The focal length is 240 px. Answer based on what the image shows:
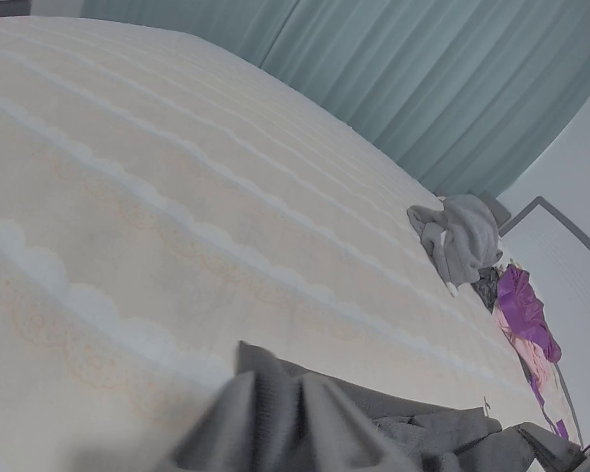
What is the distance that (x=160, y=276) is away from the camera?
0.350 ft

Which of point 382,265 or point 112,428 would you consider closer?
point 112,428

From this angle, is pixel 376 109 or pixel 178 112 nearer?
pixel 178 112

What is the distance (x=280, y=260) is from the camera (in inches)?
6.44

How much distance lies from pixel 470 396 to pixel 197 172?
1.065ft

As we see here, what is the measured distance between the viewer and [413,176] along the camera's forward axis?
1450 mm

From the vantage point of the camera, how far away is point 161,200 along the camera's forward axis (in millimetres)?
140

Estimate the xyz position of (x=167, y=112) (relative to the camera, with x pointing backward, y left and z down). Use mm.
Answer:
(-224, 132, -134)

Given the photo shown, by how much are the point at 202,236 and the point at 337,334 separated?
10.3 cm

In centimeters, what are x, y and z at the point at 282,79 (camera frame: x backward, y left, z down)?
(-127.3, 6.2, -90.3)

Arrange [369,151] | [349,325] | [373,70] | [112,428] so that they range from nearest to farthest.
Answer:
[112,428] → [349,325] → [369,151] → [373,70]

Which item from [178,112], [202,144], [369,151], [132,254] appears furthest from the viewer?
[369,151]

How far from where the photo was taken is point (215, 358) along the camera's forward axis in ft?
0.312

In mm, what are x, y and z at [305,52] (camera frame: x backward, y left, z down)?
(-1176, -67, -1013)

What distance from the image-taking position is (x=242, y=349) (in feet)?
0.341

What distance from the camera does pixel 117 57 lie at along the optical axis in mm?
272

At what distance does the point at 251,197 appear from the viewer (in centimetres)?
19.7

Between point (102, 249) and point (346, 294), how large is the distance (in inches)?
6.30

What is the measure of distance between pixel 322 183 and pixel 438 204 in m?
0.910

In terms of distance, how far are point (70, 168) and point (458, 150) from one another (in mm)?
1709

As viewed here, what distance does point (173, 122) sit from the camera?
216 millimetres

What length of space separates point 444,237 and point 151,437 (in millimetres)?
435
